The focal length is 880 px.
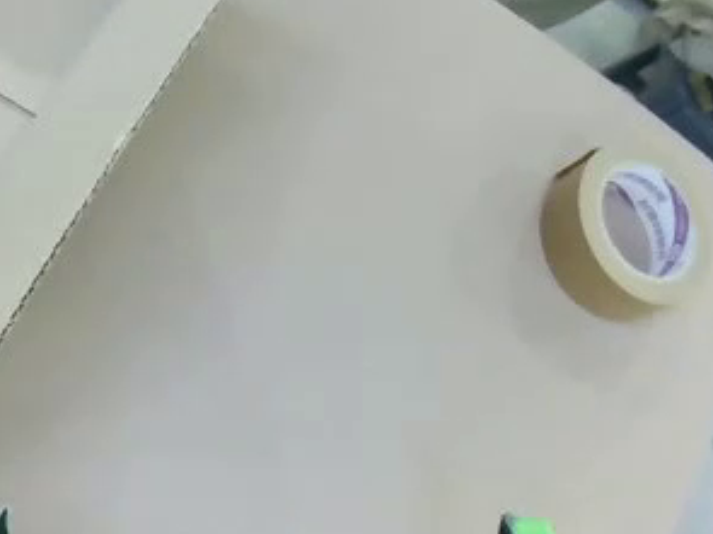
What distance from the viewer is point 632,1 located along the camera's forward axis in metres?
1.987

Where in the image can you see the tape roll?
(627,235)

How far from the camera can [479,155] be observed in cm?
58.8

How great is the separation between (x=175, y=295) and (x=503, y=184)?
237 millimetres

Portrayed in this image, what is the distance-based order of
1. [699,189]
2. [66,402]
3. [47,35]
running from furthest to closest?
[699,189]
[47,35]
[66,402]

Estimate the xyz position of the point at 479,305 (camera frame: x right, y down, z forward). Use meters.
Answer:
(0.079, 0.024, 0.556)

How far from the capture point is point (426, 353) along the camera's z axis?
53.4 centimetres

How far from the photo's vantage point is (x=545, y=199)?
59.7cm

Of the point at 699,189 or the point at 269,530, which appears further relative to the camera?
the point at 699,189

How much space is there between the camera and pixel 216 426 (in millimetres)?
477

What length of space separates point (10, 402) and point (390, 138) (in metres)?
0.288

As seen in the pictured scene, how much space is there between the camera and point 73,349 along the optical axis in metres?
0.462

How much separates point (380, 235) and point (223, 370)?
0.433 ft

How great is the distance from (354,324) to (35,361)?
7.38 inches

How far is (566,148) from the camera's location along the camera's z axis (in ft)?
2.022

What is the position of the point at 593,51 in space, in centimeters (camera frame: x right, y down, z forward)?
(53.9, -47.5, 188.3)

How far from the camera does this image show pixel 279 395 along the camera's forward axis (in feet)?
1.625

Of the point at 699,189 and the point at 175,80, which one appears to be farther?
the point at 699,189
